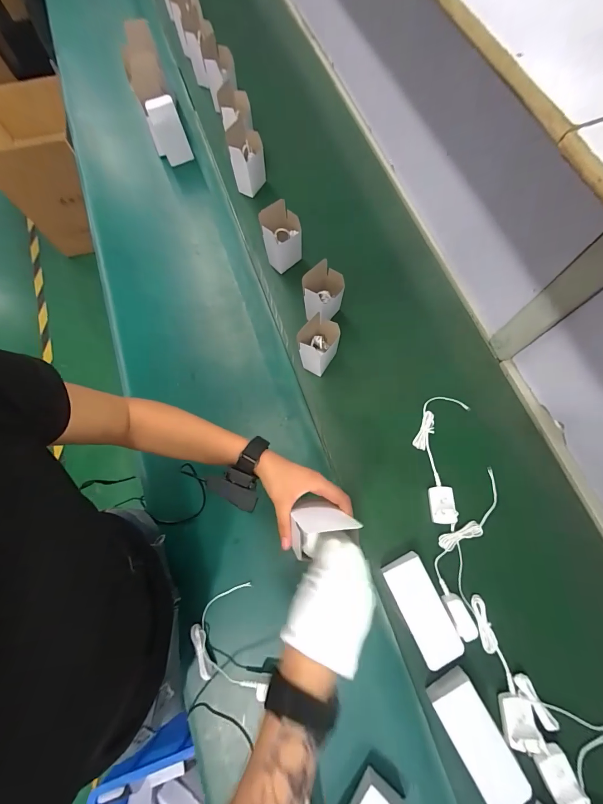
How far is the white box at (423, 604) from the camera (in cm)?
51.7
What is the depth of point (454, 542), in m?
0.535
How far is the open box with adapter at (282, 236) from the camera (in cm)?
70.7
